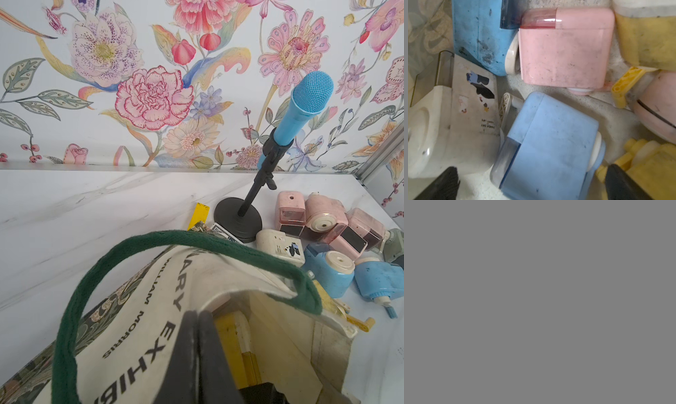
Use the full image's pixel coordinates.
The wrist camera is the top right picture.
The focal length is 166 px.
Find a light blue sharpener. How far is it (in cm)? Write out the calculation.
Position in the image: (549, 148)
Edge pixels: (504, 135), (591, 181)
Span in pixels = sqrt((591 - 504)**2 + (181 - 135)**2) = 98 px
Actual span ~ 7.5 cm
Depth = focal length * actual span / span in pixels = 166 * 7.5 / 98 = 12.7 cm
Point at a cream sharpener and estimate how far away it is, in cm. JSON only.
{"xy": [452, 128], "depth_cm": 11.8}
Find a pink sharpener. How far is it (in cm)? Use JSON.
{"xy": [565, 50], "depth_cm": 13.9}
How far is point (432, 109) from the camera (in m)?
0.115
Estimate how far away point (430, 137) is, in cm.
10.8
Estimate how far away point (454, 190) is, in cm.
9.2
